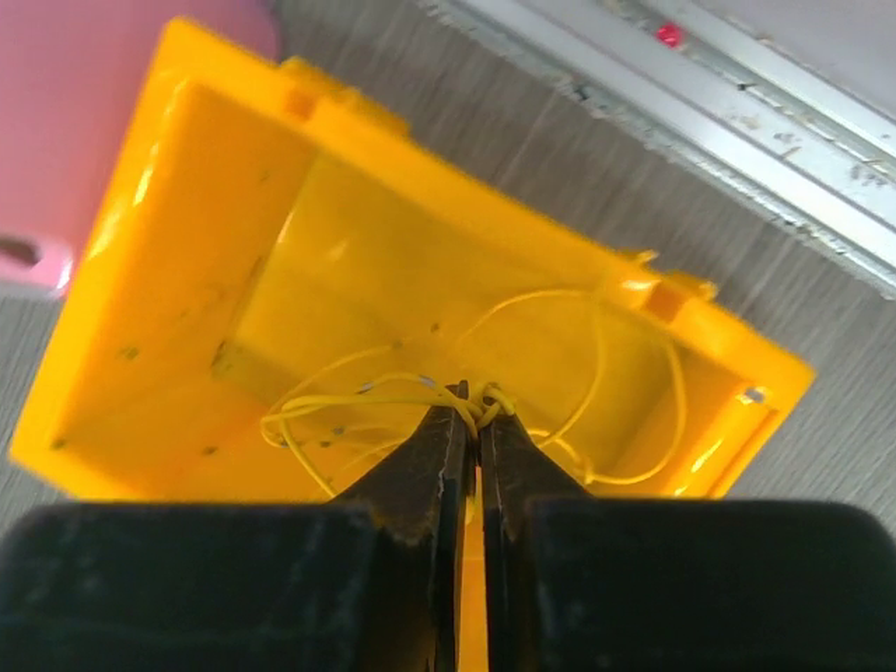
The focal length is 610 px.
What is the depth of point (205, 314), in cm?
19.5
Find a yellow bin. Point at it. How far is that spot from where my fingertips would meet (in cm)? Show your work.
Where the fingertips would meet: pixel (474, 406), depth ≈ 14.9 cm
Yellow bin: pixel (307, 265), depth ≈ 21.6 cm
Forward = object depth - fingertip depth = 21.6 - 14.9 = 6.7 cm
Right of the fingertips ≈ -6.1 cm
Down from the fingertips ≈ -4.3 cm
Straight-line distance = sqrt(forward^2 + right^2 + down^2) = sqrt(6.7^2 + (-6.1)^2 + (-4.3)^2) = 10.0 cm
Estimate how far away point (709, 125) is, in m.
0.21
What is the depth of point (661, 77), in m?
0.22
